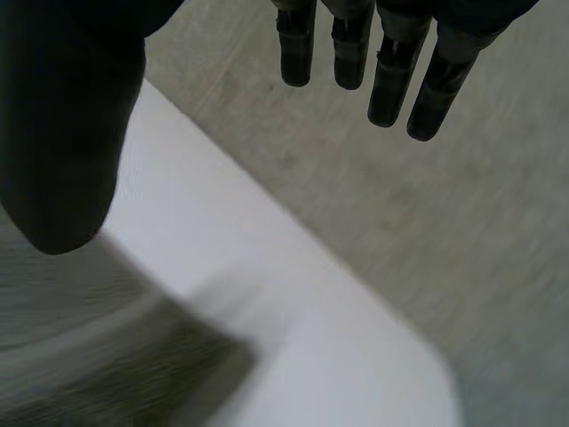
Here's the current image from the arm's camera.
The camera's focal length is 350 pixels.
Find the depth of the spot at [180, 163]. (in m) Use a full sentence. The camera's distance to the spot at [180, 163] comes out to 0.558 metres.
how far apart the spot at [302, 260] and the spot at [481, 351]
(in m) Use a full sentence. Between the spot at [302, 260] and the spot at [481, 351], the distance is 0.325 metres.
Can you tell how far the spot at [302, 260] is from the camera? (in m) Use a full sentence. The camera sees the spot at [302, 260] at a depth of 0.591 metres.
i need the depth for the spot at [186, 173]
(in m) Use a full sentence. Measured from the camera, the spot at [186, 173] is 0.551 metres away.
